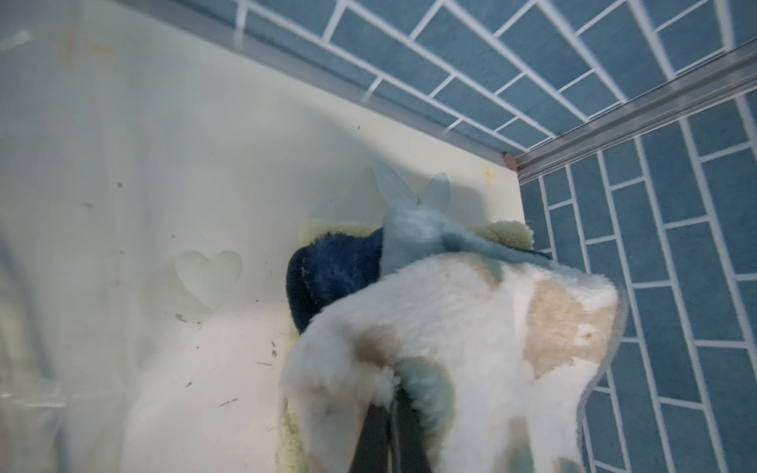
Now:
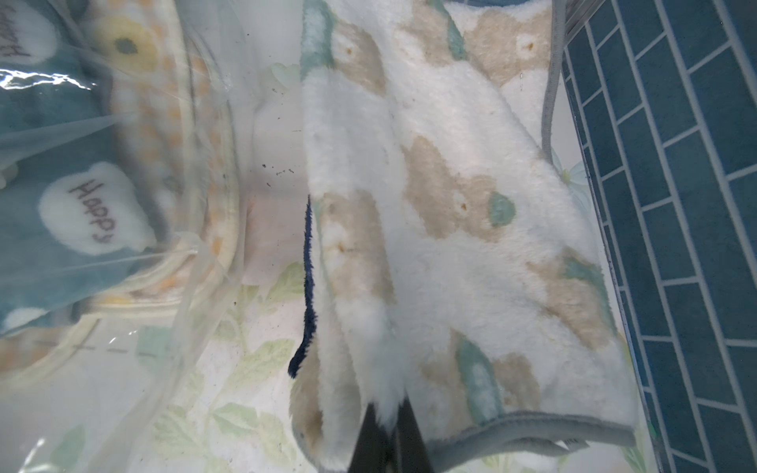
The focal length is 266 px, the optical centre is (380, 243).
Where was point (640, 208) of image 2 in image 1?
hidden
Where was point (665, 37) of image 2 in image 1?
[613, 242]
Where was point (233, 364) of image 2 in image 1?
out of view
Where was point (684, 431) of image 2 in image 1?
out of view
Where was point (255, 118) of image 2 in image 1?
[132, 407]
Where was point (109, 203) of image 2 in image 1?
out of view
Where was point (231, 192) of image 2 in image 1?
out of view
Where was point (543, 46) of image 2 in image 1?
[598, 342]
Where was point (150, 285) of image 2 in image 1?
out of view
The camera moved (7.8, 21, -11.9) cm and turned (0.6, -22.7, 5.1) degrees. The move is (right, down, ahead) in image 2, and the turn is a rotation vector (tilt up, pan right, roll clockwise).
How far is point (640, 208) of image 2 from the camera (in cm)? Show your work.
Same point in image 1: hidden, so can't triangulate
Depth by eye ≈ 36.2 cm
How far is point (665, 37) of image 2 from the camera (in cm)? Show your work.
Same point in image 1: (613, 242)
Lens distortion: small, but non-square pixels can throw off triangulation
Depth by eye ≈ 33.2 cm
